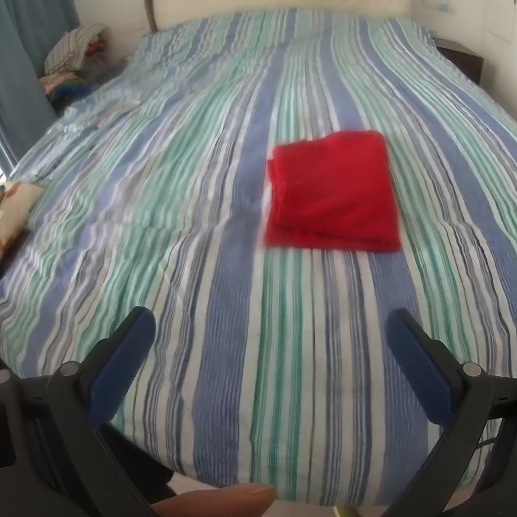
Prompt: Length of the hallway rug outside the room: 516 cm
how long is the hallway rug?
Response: 516 cm

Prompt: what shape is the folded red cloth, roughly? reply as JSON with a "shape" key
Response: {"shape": "square"}

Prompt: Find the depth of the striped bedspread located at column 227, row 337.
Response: Approx. 29 centimetres.

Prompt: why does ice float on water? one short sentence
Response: Ice is less dense than liquid water because its molecules spread out as it freezes.

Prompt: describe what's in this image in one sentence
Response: A robot gripper's two open jaws face a bed with a blue, green and white striped cover, with a folded red cloth lying on top.

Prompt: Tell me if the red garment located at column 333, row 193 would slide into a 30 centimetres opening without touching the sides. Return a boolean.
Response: True

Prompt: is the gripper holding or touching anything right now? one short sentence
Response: No, the jaws are open with nothing between them.

